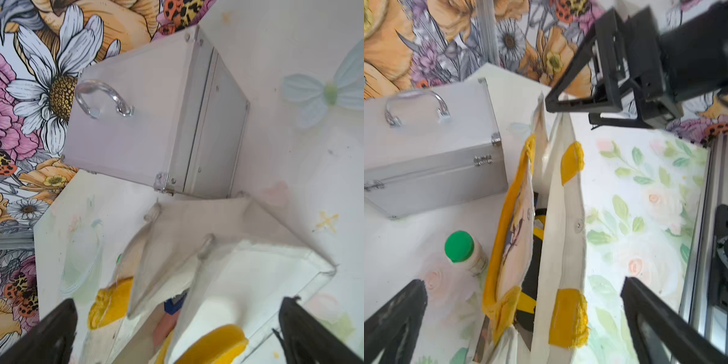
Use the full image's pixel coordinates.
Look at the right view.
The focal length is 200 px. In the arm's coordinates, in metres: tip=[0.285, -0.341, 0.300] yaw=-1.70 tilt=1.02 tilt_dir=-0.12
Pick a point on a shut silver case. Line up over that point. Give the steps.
Shut silver case: at (423, 164)
Going straight down, the gripper lands at: (528, 306)
Error right in the picture ≈ -0.163 m
Error up in the picture ≈ 0.178 m
Picture right, in the arm's axes = (cos(yaw), sin(yaw)) = (cos(-1.70), sin(-1.70)) = (-0.129, -0.992)
Picture up, in the arm's axes = (-sin(yaw), cos(yaw)) = (0.992, -0.129)
Move = error right × picture right + error up × picture up = -0.163 × (-0.129, -0.992) + 0.178 × (0.992, -0.129) = (0.198, 0.139) m
Goal = tip + move = (0.285, -0.341) + (0.198, 0.139) = (0.483, -0.202) m
Distance to move = √(0.198² + 0.139²) = 0.242 m
Already lined up (within 0.02 m)? 0.242 ≥ 0.02, so no
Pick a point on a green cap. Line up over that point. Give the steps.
Green cap: at (458, 243)
Going straight down, the gripper lands at: (528, 306)
Error right in the picture ≈ -0.099 m
Error up in the picture ≈ 0.072 m
Picture right, in the arm's axes = (cos(yaw), sin(yaw)) = (cos(-1.70), sin(-1.70)) = (-0.129, -0.992)
Picture up, in the arm's axes = (-sin(yaw), cos(yaw)) = (0.992, -0.129)
Move = error right × picture right + error up × picture up = -0.099 × (-0.129, -0.992) + 0.072 × (0.992, -0.129) = (0.084, 0.089) m
Goal = tip + move = (0.285, -0.341) + (0.084, 0.089) = (0.369, -0.252) m
Distance to move = √(0.084² + 0.089²) = 0.122 m
Already lined up (within 0.02 m)? 0.122 ≥ 0.02, so no
